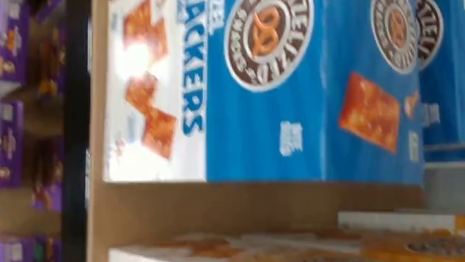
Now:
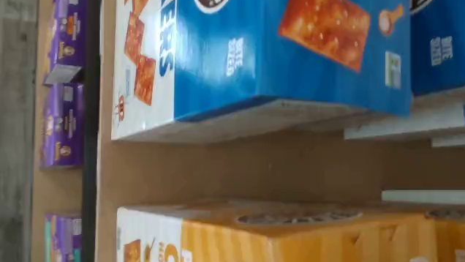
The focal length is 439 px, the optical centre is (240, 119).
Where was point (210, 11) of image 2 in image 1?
[254, 89]
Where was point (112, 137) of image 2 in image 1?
[106, 180]
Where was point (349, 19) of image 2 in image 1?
[387, 109]
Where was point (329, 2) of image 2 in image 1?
[374, 96]
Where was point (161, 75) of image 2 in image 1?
[186, 134]
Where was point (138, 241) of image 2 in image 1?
out of view
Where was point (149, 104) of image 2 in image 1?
[167, 158]
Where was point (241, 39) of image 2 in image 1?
[298, 125]
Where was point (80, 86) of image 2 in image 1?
[20, 104]
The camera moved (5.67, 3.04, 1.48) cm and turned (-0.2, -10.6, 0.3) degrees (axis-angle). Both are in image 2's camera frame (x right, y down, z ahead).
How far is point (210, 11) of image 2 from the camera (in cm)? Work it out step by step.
Same point in image 1: (254, 89)
Lens distortion: small
Corrected for the turn = (254, 89) rotated by (0.2, 10.6, -0.3) degrees = (337, 86)
Disparity in x = 337 - 210 = 127 px
Pixels from centre = 337 - 240 = 97 px
Depth = (focal length × move right - pixels from centre × move ahead) / disparity = (439 × 5.67 - 97 × 1.48) / 127 = (2489.13 - 143.56) / 127 = 2345.57 / 127 = 18.5 cm
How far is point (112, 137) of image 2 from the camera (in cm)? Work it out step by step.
Same point in image 1: (106, 180)
Lens distortion: small
Corrected for the turn = (106, 180) rotated by (0.2, 10.6, -0.3) degrees = (191, 177)
Disparity in x = 191 - 112 = 79 px
Pixels from centre = 191 - 240 = -49 px
Depth = (focal length × move right - pixels from centre × move ahead) / disparity = (439 × 5.67 - (-49) × 1.48) / 79 = (2489.13 - (-72.52)) / 79 = 2561.65 / 79 = 32.4 cm
